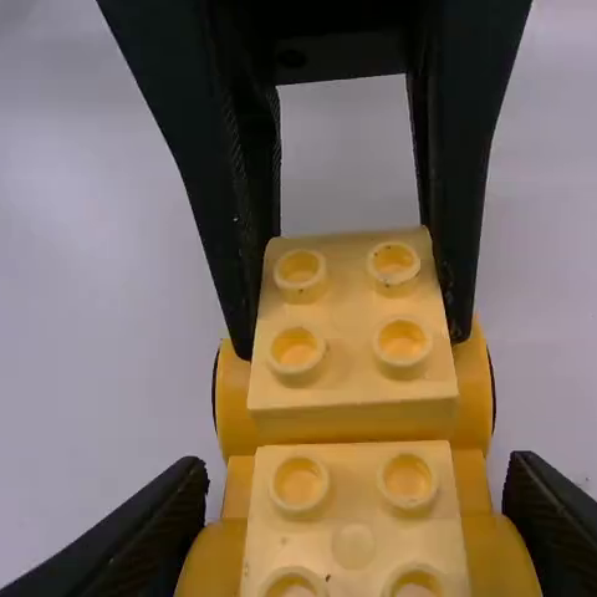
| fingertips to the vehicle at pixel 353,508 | 1 inch. |
